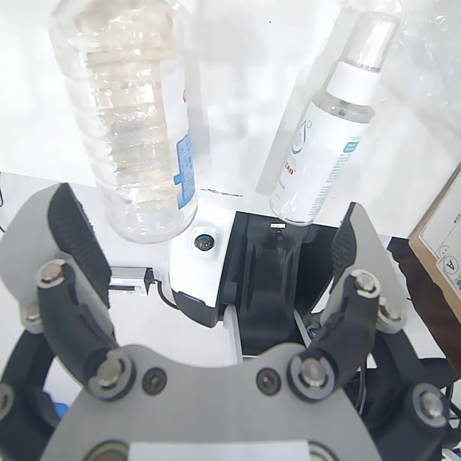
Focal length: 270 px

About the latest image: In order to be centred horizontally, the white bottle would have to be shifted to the left.
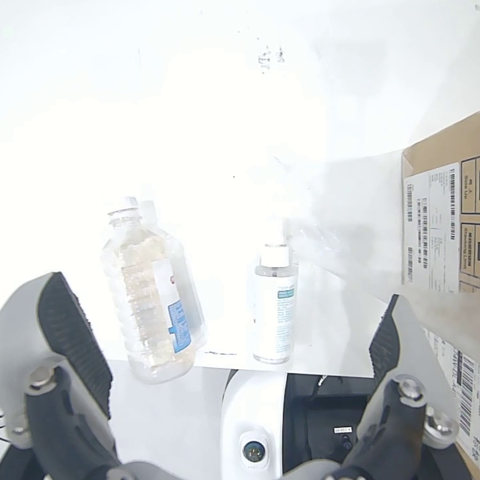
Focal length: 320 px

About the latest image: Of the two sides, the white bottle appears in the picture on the left.
